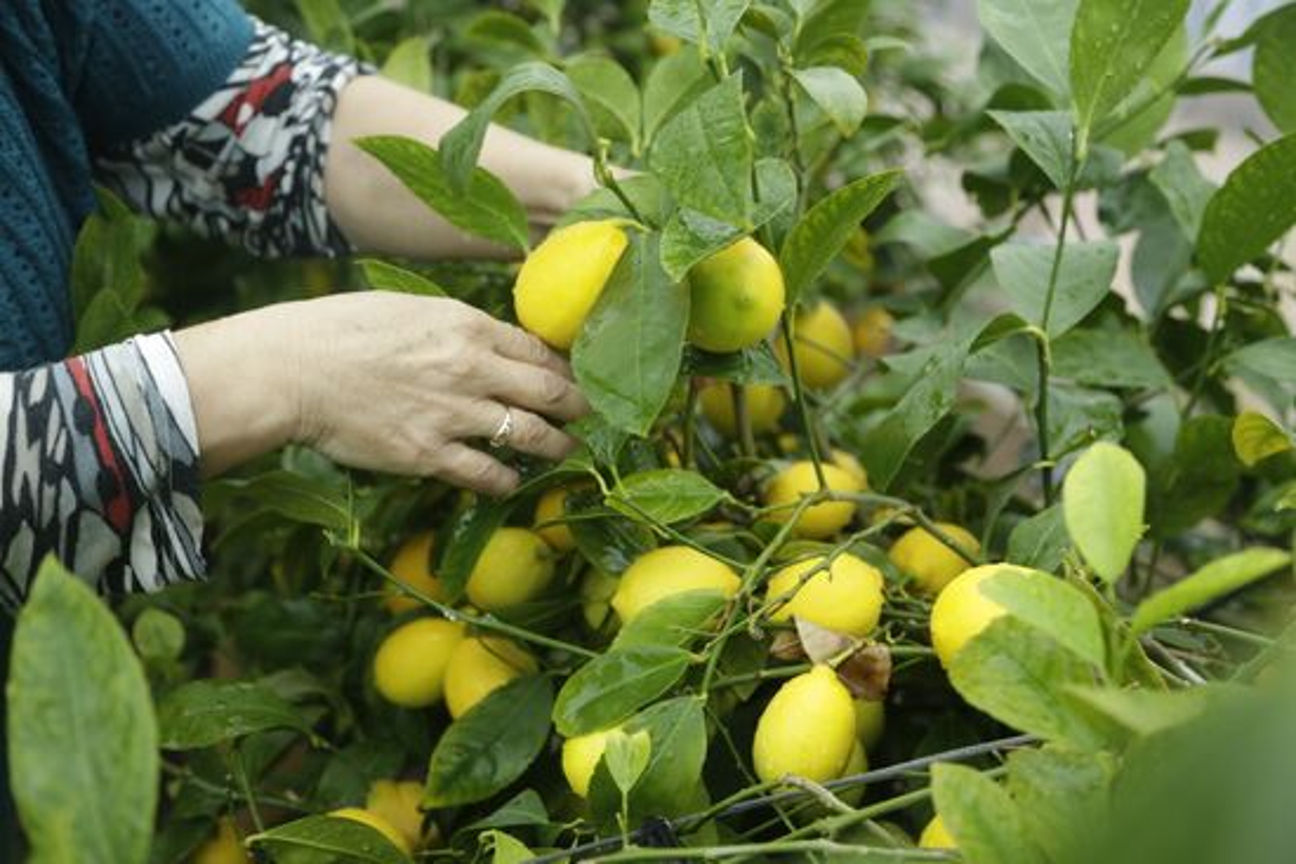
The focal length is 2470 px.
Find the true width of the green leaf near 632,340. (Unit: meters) 0.049 meters
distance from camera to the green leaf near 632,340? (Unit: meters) 1.185 meters
